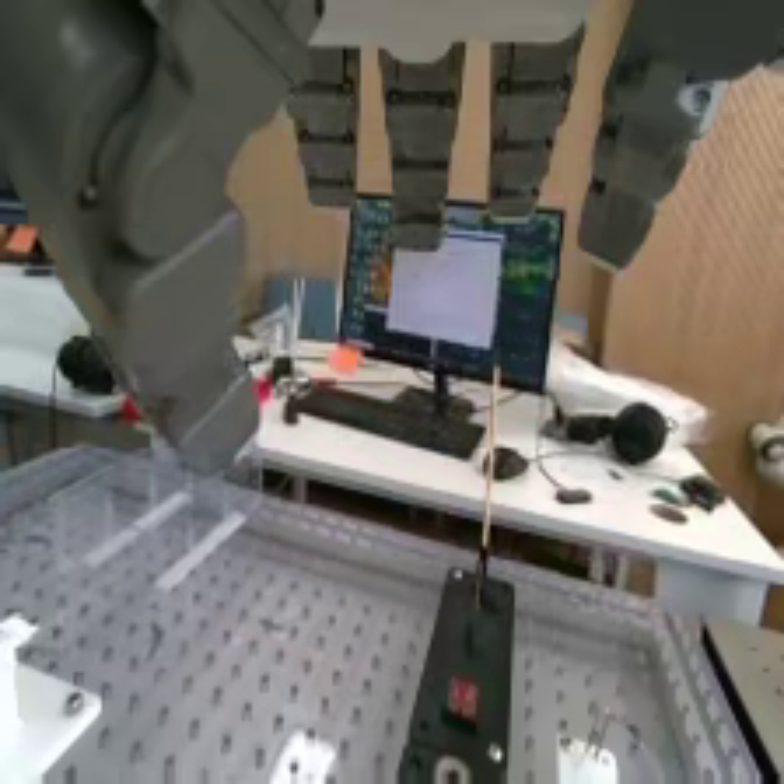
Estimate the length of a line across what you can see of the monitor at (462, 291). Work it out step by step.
True size ≈ 51.7 cm
Endpoints: (348, 278), (550, 302)
Size in the image = √((550 − 348)² + (302 − 278)²) = 203 px
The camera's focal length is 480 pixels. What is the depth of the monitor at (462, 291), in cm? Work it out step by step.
Depth = focal length × true size ÷ size in the image = 480 × 51.7 ÷ 203 = 122.2 cm
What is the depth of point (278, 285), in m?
2.99
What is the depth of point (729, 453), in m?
2.45
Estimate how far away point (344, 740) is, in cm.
32.8
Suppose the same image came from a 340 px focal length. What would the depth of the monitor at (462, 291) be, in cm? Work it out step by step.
Depth = focal length × true size ÷ size in the image = 340 × 51.7 ÷ 203 = 86.6 cm
